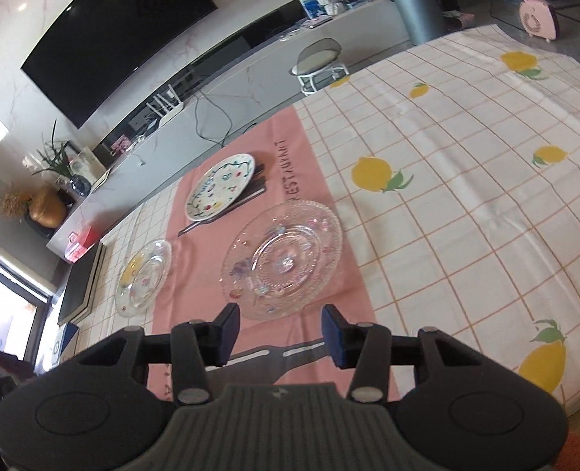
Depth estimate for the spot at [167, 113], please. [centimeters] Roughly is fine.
161 centimeters

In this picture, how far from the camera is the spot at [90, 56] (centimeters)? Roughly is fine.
120 centimeters

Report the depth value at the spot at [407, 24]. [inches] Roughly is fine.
47 inches

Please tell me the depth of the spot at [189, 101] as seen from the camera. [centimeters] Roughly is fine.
152 centimeters

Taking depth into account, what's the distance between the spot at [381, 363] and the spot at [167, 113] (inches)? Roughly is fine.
75 inches

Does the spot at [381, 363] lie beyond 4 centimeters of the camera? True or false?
true

